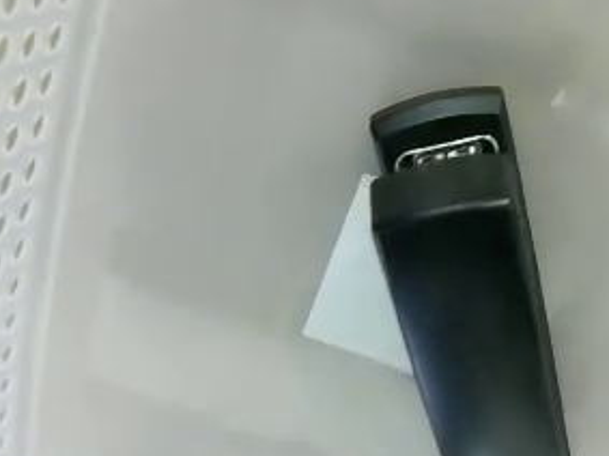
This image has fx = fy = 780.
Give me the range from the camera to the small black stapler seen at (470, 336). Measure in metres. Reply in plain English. The z-distance from the camera to the small black stapler seen at (470, 336) is 0.153 m.
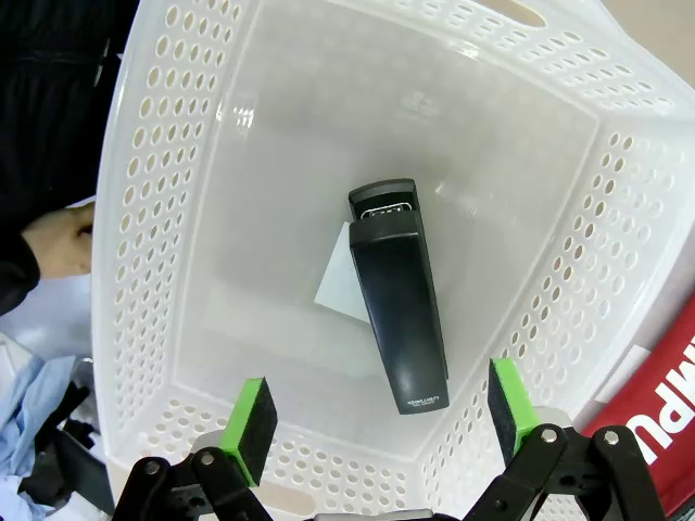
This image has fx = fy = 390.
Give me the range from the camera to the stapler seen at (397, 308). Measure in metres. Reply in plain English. The z-distance from the camera to the stapler seen at (397, 308) is 0.161 m.
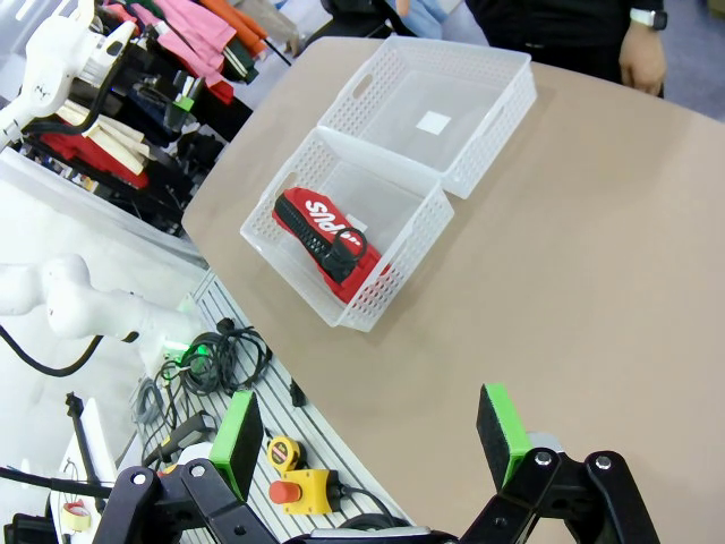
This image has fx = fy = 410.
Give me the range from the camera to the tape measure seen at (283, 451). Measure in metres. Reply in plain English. The z-distance from the camera to the tape measure seen at (283, 451) is 0.651 m.
